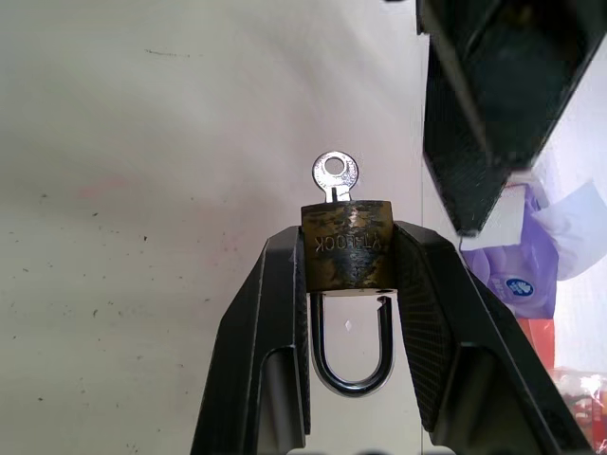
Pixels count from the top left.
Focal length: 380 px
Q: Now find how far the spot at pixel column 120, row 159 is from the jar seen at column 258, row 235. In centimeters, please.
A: There isn't a jar in this view.
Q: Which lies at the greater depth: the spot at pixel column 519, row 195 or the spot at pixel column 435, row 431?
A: The spot at pixel column 519, row 195.
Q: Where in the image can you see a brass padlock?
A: column 348, row 248
